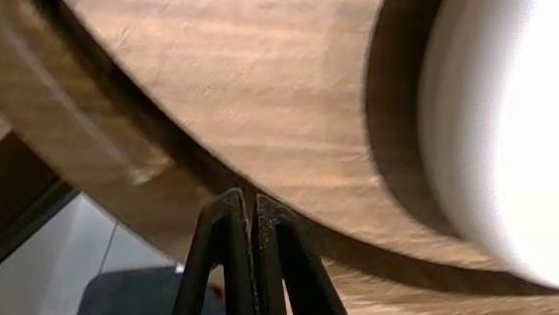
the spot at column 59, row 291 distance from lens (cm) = 51.8
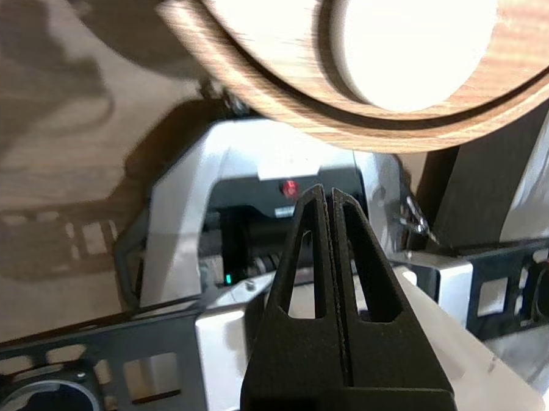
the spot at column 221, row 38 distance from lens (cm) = 23.0
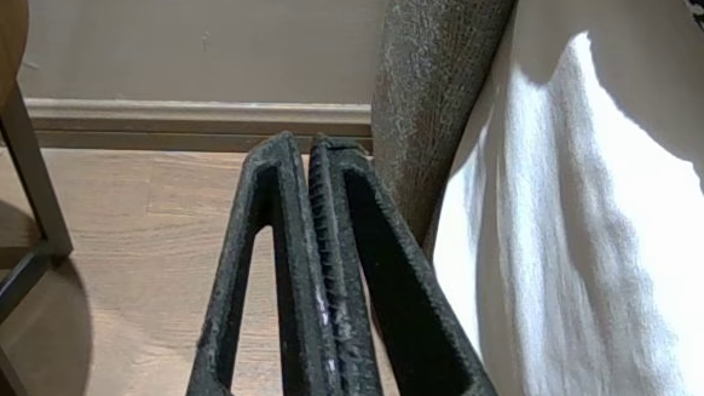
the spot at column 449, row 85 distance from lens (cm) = 44.1
